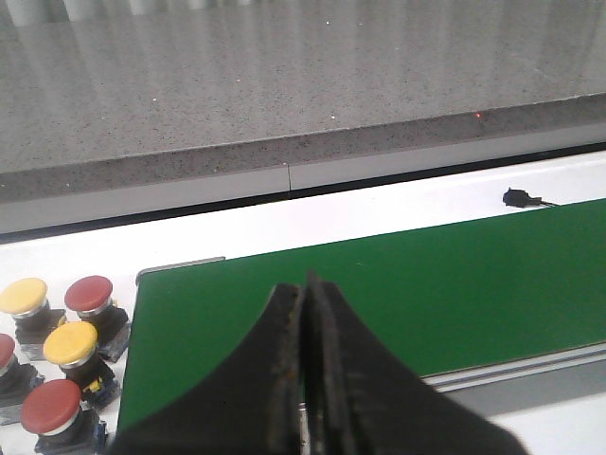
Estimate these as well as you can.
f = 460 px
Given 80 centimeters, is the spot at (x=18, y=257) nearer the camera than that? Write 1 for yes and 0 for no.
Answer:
1
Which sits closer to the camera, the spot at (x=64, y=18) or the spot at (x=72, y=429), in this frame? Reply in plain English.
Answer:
Should be the spot at (x=72, y=429).
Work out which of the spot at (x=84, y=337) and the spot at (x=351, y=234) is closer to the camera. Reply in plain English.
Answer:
The spot at (x=84, y=337) sits closer.
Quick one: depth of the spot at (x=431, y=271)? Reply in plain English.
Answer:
The spot at (x=431, y=271) sits about 39.8 centimeters away.
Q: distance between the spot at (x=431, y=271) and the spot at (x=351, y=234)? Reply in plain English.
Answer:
About 15.9 centimeters apart.
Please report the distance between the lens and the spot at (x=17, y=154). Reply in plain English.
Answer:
Looks like 54.4 centimeters.
